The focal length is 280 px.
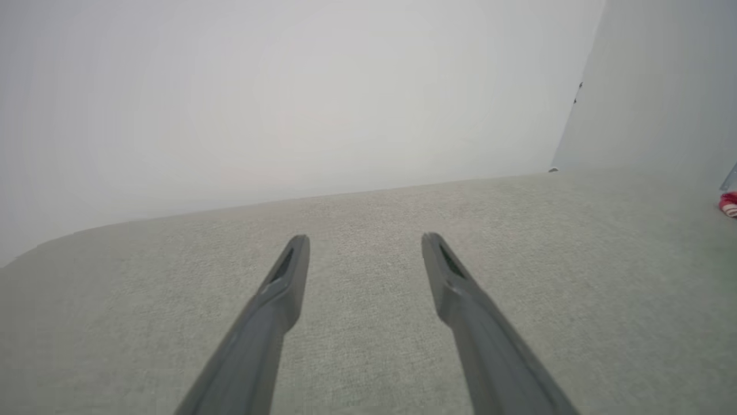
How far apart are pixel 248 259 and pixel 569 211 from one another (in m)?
0.388

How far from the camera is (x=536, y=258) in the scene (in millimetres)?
279

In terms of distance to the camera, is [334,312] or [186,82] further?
[186,82]

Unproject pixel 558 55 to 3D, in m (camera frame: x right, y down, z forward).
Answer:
(0.415, -0.313, 0.602)

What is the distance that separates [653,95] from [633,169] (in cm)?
18.1

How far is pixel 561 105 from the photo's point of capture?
66.9 cm

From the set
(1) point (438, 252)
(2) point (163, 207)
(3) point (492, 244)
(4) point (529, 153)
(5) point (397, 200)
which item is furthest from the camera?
(4) point (529, 153)

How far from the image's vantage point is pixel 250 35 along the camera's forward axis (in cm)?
44.0

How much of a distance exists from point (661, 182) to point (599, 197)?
17.1 cm

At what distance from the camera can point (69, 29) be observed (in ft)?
1.223

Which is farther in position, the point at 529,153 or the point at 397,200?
the point at 529,153

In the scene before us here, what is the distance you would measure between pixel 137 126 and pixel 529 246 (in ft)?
1.974

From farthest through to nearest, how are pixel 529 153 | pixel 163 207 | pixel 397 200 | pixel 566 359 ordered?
pixel 529 153
pixel 163 207
pixel 397 200
pixel 566 359

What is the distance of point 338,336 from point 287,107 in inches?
16.50

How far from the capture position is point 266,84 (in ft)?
1.584

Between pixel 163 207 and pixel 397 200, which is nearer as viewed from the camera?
pixel 397 200

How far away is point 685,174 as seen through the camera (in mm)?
488

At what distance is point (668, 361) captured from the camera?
19.1 cm

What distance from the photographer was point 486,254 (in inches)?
11.25

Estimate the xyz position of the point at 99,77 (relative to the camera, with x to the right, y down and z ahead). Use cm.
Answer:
(-40.9, -18.5, 41.4)

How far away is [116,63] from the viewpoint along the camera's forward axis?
0.411 meters

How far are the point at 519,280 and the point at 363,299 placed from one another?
143 mm

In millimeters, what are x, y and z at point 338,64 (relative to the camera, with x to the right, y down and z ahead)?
(-51, -236, 498)
